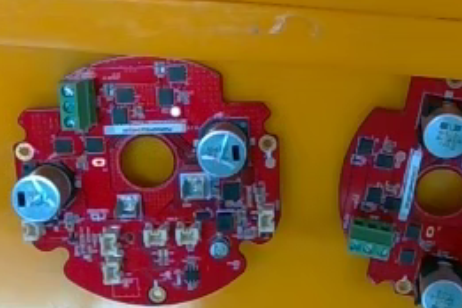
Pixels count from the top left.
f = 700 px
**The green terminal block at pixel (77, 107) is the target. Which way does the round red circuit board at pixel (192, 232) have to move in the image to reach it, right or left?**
Left

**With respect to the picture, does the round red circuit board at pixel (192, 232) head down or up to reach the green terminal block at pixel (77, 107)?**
Up

